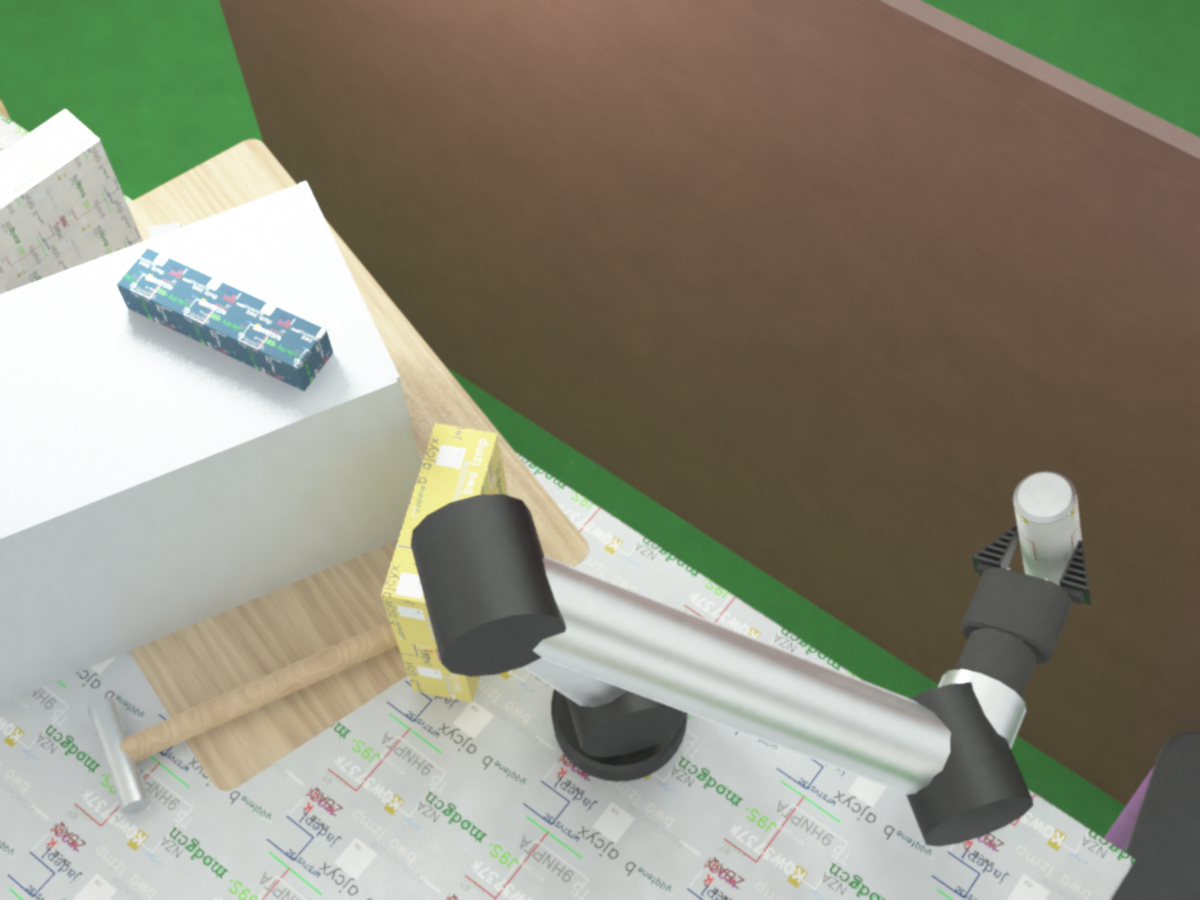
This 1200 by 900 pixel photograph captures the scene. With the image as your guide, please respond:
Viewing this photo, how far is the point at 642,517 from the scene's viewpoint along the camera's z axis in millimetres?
2529

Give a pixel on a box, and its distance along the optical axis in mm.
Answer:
(226, 318), 1477 mm

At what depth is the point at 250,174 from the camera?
195.1 cm

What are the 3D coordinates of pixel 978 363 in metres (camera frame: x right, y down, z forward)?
(0.391, -0.089, 1.754)

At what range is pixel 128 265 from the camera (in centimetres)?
155.7

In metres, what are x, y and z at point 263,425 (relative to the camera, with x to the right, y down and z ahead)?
(-0.290, -0.021, 1.463)

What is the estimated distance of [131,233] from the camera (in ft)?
5.75

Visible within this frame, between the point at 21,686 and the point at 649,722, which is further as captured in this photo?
the point at 21,686

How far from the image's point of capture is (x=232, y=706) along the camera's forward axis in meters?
1.59

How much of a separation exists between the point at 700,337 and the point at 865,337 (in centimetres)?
28.8

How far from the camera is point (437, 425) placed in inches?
59.88

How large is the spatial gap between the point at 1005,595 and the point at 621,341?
2.850 ft

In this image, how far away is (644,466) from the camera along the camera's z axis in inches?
97.39

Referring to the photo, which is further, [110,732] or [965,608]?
[965,608]

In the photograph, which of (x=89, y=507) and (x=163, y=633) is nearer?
(x=89, y=507)

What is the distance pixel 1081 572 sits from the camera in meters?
1.48

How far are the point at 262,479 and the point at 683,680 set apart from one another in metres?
0.45

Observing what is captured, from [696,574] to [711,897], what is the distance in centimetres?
31.9
